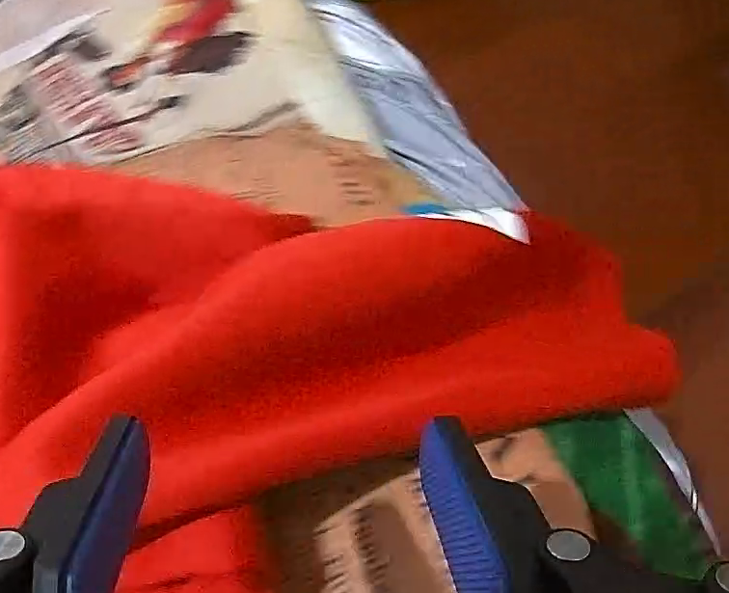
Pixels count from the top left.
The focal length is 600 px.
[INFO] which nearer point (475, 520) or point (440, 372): Point (475, 520)
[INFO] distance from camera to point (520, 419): 20.0 centimeters
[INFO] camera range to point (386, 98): 52.8 centimeters
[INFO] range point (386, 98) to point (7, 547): 51.5 centimeters
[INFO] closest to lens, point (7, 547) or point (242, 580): Point (7, 547)
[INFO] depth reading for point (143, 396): 17.9 centimeters
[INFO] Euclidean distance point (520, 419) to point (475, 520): 11.8 centimeters
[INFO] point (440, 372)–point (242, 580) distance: 9.5 centimeters
